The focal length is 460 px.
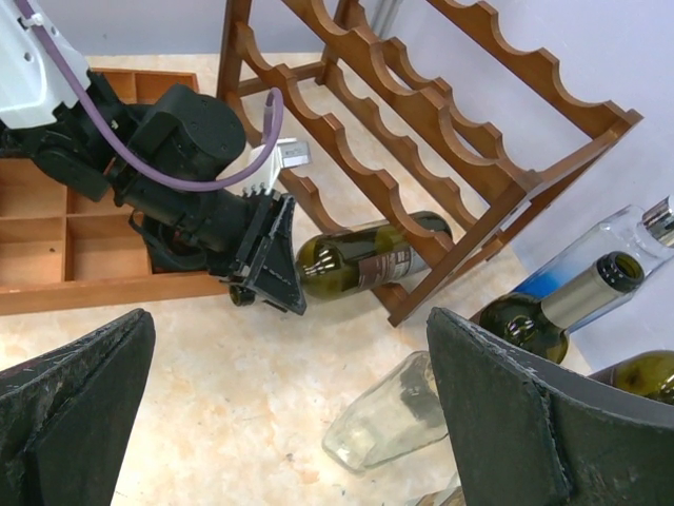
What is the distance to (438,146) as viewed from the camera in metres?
0.433

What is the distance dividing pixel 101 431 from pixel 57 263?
465 mm

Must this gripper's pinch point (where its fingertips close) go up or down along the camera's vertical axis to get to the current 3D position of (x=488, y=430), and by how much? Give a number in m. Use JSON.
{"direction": "down", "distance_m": 0.019}

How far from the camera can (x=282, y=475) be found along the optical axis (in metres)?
0.448

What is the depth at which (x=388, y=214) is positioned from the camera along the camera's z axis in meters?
0.515

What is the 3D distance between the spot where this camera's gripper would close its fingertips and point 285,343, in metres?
0.390

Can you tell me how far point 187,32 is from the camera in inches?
30.08

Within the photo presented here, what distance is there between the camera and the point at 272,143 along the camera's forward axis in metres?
0.377

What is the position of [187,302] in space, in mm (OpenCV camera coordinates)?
(-173, 57, 516)

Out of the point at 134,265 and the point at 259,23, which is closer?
the point at 134,265

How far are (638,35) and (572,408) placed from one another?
2.074 feet

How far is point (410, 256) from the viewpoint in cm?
53.7

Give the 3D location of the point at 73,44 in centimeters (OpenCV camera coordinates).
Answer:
(-42.5, -33.5, 69.9)

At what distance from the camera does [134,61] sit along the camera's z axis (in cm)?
71.3

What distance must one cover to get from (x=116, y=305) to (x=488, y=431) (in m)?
0.474

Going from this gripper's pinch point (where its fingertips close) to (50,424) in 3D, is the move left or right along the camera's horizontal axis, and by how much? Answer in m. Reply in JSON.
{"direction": "left", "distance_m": 0.040}

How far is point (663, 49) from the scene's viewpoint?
53.2 centimetres

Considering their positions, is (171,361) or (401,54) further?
(401,54)

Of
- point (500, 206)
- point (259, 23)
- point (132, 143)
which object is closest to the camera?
point (132, 143)

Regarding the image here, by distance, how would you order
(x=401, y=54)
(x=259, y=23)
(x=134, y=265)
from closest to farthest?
(x=134, y=265) < (x=401, y=54) < (x=259, y=23)

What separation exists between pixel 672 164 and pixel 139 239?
2.061 feet

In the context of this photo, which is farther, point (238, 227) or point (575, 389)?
point (238, 227)

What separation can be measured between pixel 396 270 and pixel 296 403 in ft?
0.609

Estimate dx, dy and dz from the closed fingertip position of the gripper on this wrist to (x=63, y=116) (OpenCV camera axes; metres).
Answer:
(-0.182, -0.120, 0.165)

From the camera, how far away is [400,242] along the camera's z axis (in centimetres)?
53.2

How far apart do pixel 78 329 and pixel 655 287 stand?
681 millimetres

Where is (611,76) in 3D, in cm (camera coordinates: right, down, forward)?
(33.8, -21.8, 58.6)
